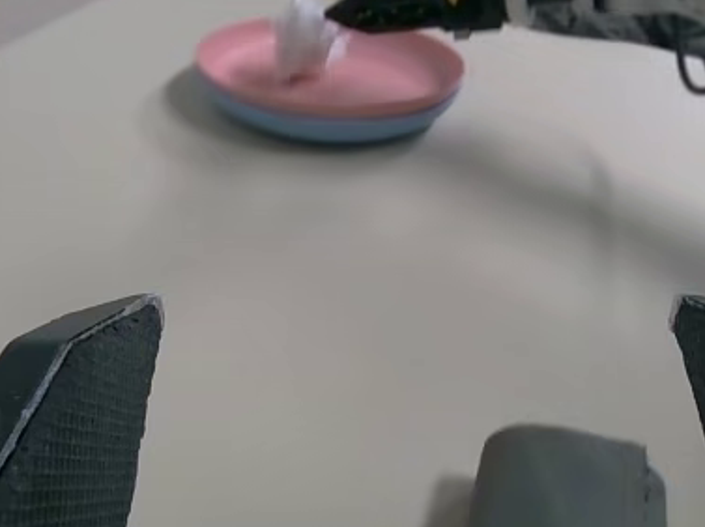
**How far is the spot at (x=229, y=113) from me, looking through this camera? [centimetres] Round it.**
49 cm.

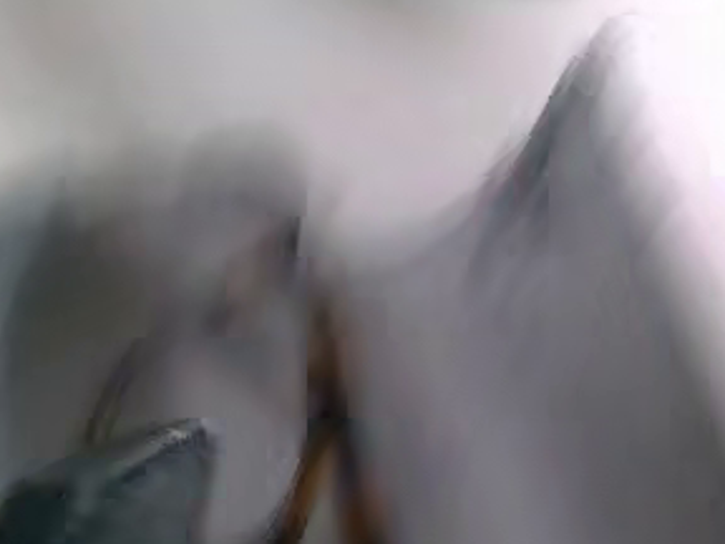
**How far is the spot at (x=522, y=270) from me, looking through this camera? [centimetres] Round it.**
17 cm.

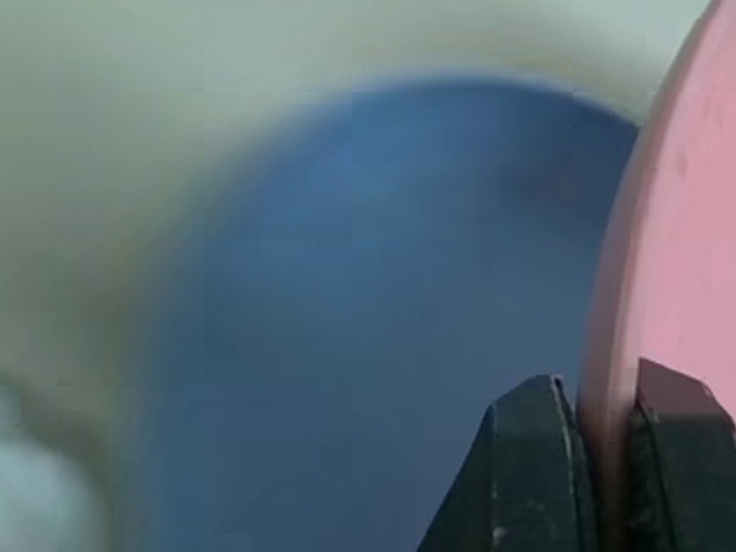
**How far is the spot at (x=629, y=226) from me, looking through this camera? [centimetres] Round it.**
8 cm.

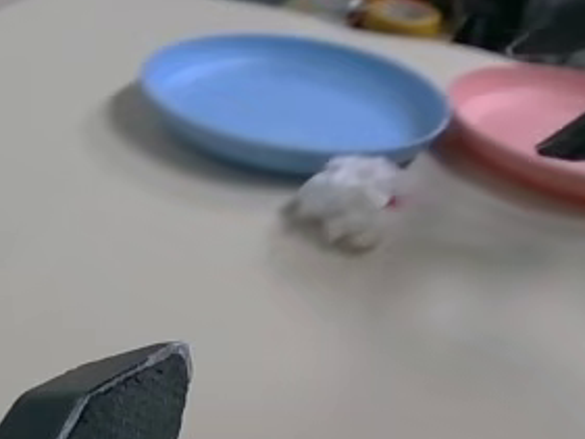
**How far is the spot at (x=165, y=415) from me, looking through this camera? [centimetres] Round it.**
9 cm.

